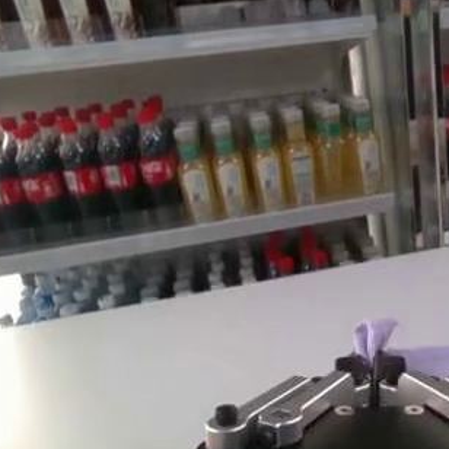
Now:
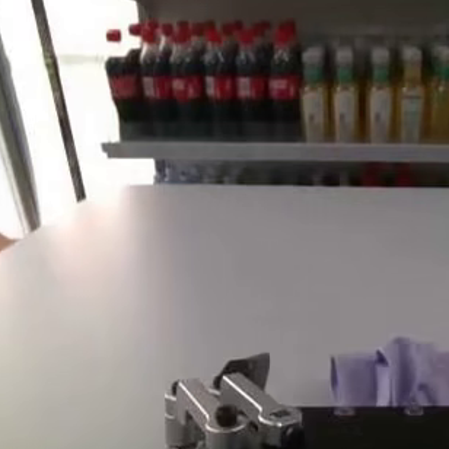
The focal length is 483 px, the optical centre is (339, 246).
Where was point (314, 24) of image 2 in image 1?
[181, 96]
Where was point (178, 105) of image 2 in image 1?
[35, 208]
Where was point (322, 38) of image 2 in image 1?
[194, 110]
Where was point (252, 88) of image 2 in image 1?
[122, 175]
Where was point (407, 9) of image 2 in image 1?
[276, 70]
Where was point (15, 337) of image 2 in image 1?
out of view
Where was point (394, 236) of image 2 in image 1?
[323, 343]
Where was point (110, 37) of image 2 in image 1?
out of view
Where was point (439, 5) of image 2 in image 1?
[307, 62]
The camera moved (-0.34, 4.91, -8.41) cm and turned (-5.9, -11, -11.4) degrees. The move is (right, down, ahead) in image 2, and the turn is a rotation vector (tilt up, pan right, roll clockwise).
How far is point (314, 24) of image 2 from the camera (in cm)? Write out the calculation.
Match in image 1: (181, 96)
Lens distortion: small
Without the rotation = (181, 96) rotated by (5.9, 11, 11.4) degrees = (311, 27)
Shift in x = 311 - 314 = -3 px, too small to triangulate
Depth ~ 131.1 cm
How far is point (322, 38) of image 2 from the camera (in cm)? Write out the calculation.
Match in image 1: (194, 110)
Lens distortion: small
Without the rotation = (194, 110) rotated by (5.9, 11, 11.4) degrees = (321, 43)
Shift in y = 43 - 38 = 5 px, too small to triangulate
Depth ~ 127.0 cm
